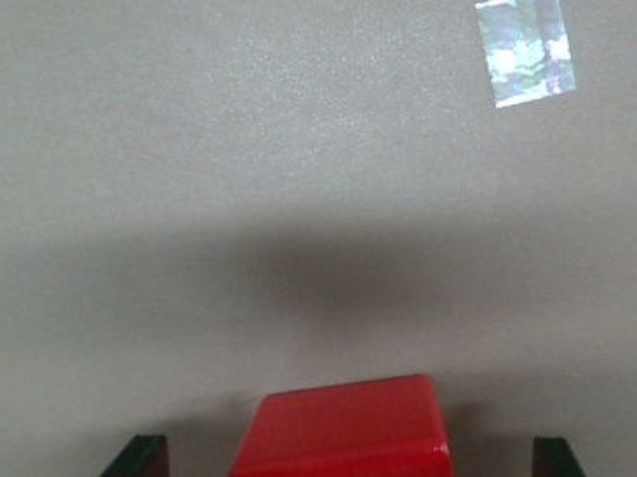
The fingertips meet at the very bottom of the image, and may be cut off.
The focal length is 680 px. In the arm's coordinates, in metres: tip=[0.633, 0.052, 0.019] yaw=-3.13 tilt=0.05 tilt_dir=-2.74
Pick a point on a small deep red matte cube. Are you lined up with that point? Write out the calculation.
Small deep red matte cube: pixel (340, 474)
Going straight down, the gripper lands at: (351, 457)
Gap right in the image ≈ -0.001 m
Gap up in the image ≈ 0.005 m (measured parallel to the ground, though from here the point appears below the landing spot)
Image right, in the arm's axes = (cos(yaw), sin(yaw)) = (cos(-3.13), sin(-3.13)) = (-1.000, -0.012)
Image up, in the arm's axes = (-sin(yaw), cos(yaw)) = (0.012, -1.000)
Move = gap right × image right + gap up × image up = -0.001 × (-1.000, -0.012) + 0.005 × (0.012, -1.000) = (0.001, -0.005) m
New position = tip + move = (0.633, 0.052) + (0.001, -0.005) = (0.634, 0.047) m
Length of the move = √(0.001² + (-0.005)²) = 0.005 m
Lined up (within 0.02 m)? 0.005 < 0.02, so yes
